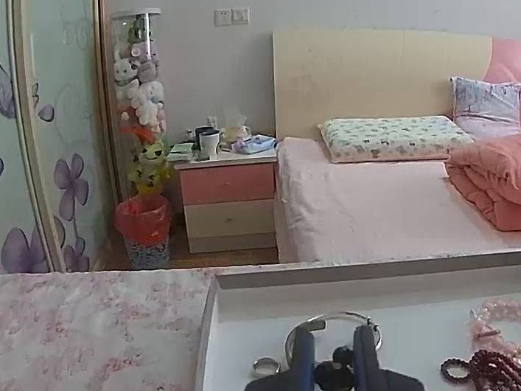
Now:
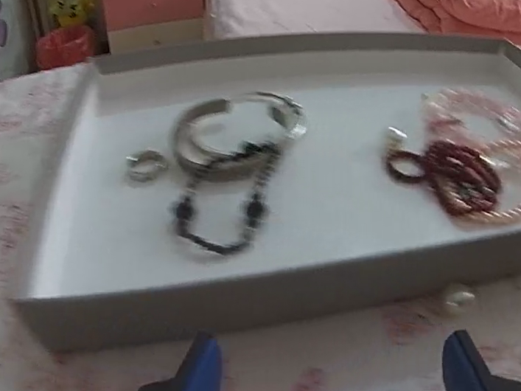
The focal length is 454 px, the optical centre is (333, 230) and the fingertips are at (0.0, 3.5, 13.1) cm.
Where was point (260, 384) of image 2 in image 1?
out of view
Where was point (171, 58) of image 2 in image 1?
[277, 280]
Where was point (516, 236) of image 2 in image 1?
out of view
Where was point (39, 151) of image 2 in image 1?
[173, 344]
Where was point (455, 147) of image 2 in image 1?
[493, 354]
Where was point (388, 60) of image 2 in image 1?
[444, 278]
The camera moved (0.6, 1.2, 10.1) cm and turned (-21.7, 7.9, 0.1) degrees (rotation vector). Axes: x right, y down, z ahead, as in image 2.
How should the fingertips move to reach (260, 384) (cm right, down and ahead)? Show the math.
Match in image 1: out of view, so can't triangulate
Depth by eye ≈ 15.5 cm
Right of the camera ≈ -2.6 cm
Down from the camera ≈ 5.5 cm
From the fingertips = (right, down, depth) - fingertips = (-2.6, 5.5, 15.5) - (0.0, 3.5, 13.1) = (-2.6, 2.0, 2.4) cm
Would the fingertips close on that exact spot? no
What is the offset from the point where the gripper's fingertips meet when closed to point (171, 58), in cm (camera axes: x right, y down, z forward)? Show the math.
Match in image 1: (277, 280)
Lens distortion: too large to triangulate
Depth by eye ≈ 28.4 cm
Right of the camera ≈ -11.2 cm
Down from the camera ≈ -11.9 cm
From the fingertips = (right, down, depth) - fingertips = (-11.2, -11.9, 28.4) - (0.0, 3.5, 13.1) = (-11.2, -15.4, 15.3) cm
Would the fingertips close on that exact spot? no
